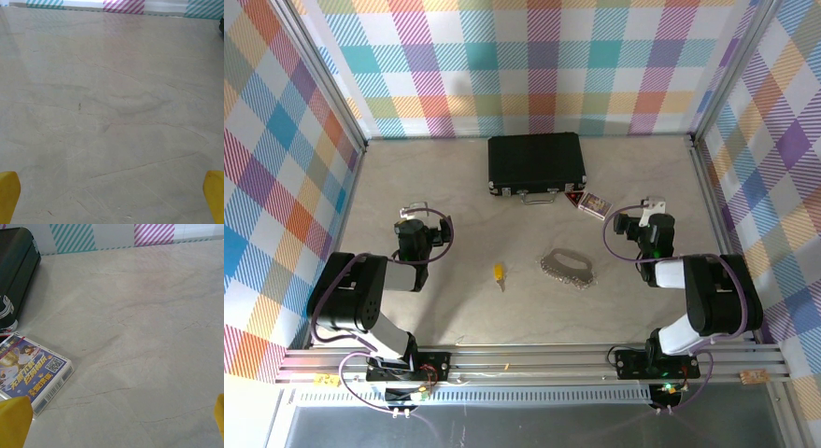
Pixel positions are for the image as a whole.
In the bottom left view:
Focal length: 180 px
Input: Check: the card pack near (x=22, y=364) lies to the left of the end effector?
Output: Yes
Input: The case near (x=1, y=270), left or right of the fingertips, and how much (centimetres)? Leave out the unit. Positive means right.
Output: -14.8
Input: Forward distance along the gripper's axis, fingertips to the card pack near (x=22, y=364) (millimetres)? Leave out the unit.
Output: 85
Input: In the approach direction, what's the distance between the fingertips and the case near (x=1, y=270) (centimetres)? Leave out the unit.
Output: 16.7
